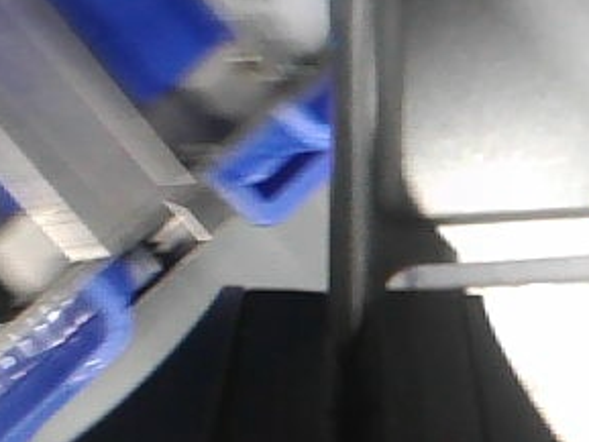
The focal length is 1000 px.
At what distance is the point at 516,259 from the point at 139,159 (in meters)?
0.19

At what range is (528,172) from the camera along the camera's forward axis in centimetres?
13.6

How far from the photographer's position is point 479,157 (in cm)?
13.4

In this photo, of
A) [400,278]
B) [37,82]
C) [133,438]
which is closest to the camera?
[133,438]

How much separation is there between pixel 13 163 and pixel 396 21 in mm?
194

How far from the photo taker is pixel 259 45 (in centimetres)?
32.6

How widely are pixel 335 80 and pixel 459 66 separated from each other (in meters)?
0.02

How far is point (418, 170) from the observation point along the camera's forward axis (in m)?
0.13

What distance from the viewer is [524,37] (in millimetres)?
130

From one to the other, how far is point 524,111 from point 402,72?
1.8cm

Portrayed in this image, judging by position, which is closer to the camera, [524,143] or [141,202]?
[524,143]

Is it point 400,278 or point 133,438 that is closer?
point 133,438

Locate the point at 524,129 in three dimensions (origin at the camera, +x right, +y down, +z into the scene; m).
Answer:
(0.031, -0.012, 0.134)

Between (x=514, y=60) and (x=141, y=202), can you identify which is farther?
(x=141, y=202)

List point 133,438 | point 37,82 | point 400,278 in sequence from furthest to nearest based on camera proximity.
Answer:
point 37,82 → point 400,278 → point 133,438

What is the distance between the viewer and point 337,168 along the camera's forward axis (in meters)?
0.12

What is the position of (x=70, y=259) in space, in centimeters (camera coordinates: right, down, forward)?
(-6.7, 1.1, 30.5)

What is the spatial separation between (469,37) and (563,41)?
13 mm

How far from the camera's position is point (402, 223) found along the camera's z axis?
0.13m

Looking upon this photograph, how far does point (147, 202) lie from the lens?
318 millimetres

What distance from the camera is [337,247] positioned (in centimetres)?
11.8

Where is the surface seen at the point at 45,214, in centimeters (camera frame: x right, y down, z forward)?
(-7.2, -0.2, 29.6)
